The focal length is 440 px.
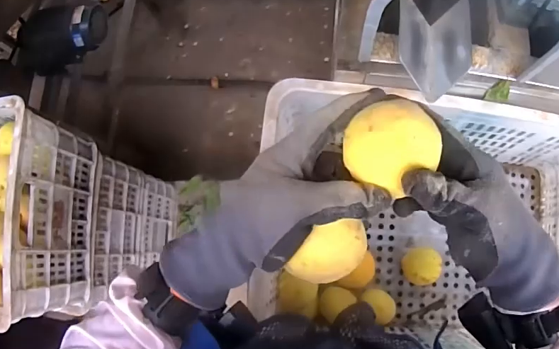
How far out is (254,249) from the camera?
30.3 cm

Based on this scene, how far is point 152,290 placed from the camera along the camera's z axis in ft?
0.980

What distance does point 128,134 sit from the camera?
5.755 feet

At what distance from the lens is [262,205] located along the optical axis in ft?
0.993

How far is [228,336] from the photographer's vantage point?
307mm

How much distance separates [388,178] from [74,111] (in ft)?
3.728

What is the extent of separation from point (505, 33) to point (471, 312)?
1.124ft

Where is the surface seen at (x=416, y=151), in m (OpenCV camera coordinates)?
(0.095, -0.017, 0.293)

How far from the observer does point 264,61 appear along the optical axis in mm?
1621

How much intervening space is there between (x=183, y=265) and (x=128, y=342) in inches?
2.98

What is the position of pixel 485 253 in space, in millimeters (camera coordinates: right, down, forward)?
(154, 58, 297)

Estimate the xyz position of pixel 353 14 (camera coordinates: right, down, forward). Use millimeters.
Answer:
(63, -147, 375)

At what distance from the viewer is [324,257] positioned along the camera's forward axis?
31.1 centimetres

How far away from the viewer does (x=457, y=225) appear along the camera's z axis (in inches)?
11.72

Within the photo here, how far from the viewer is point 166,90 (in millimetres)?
1666
